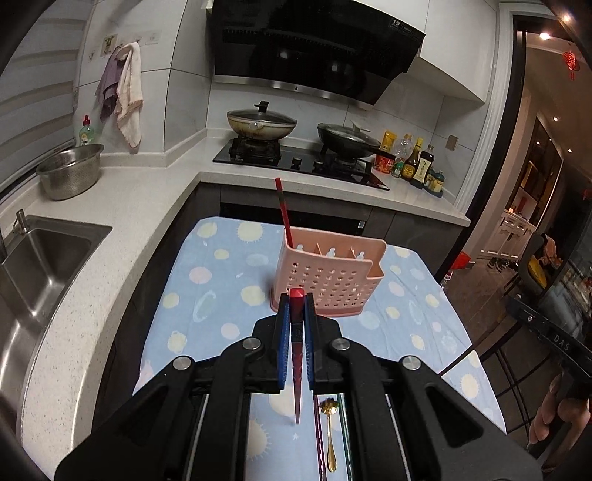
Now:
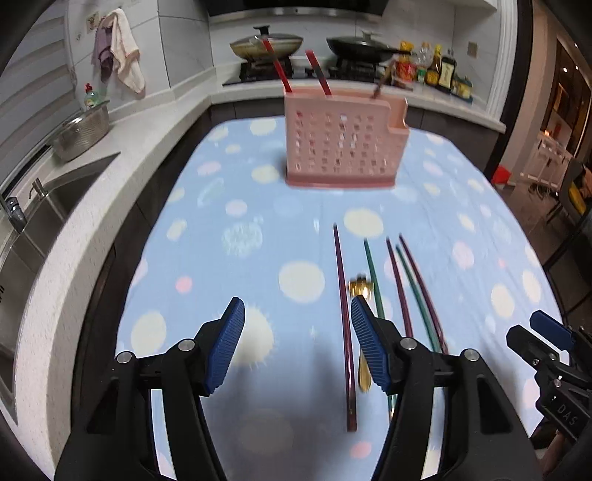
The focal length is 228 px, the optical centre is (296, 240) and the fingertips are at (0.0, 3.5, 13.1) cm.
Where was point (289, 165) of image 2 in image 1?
[277, 296]
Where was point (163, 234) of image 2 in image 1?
[163, 343]
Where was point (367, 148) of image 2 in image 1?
[345, 290]
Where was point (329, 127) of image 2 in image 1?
[318, 277]
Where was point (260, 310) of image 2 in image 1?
[256, 421]
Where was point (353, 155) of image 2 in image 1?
[332, 295]
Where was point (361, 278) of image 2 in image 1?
[330, 399]
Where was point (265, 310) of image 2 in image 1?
[259, 421]
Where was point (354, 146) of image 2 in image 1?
[335, 290]
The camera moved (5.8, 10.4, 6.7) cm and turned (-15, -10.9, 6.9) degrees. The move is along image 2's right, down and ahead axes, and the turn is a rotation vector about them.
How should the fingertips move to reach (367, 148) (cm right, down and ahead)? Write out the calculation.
In image 1: (345, 290)
Lens distortion: too large to triangulate
Depth ≈ 29.3 cm
Right of the camera ≈ 10.0 cm
Down from the camera ≈ -13.0 cm
Offset = (right, down, depth) - fingertips = (10.0, -13.0, 29.3) - (0.0, 3.5, 13.1) = (10.0, -16.5, 16.2) cm
Between the fingers? no
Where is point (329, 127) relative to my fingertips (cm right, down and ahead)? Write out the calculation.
In image 1: (318, 277)
Lens distortion: too large to triangulate
Depth ≈ 27.0 cm
Right of the camera ≈ 4.4 cm
Down from the camera ≈ -14.7 cm
Offset = (right, down, depth) - fingertips = (4.4, -14.7, 27.0) - (0.0, 3.5, 13.1) = (4.4, -18.2, 13.9) cm
Between the fingers? no
